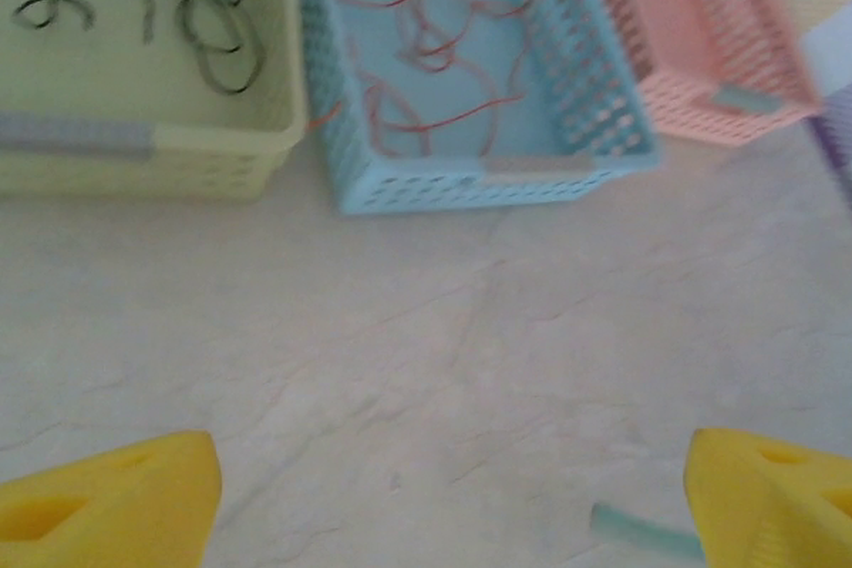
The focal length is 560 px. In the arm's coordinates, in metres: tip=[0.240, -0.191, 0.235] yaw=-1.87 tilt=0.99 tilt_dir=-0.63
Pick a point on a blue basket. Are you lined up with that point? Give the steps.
Blue basket: pixel (579, 133)
Going straight down, the gripper lands at: (249, 501)
Gap right in the image ≈ 0.197 m
Gap up in the image ≈ 0.254 m
Image right, in the arm's axes = (cos(yaw), sin(yaw)) = (cos(-1.87), sin(-1.87)) = (-0.295, -0.956)
Image up, in the arm's axes = (-sin(yaw), cos(yaw)) = (0.956, -0.295)
Move = gap right × image right + gap up × image up = 0.197 × (-0.295, -0.956) + 0.254 × (0.956, -0.295) = (0.185, -0.263) m
New position = tip + move = (0.240, -0.191) + (0.185, -0.263) = (0.425, -0.454) m
Distance to move = √(0.185² + (-0.263)²) = 0.322 m
Lined up (within 0.02 m)? 0.322 ≥ 0.02, so no
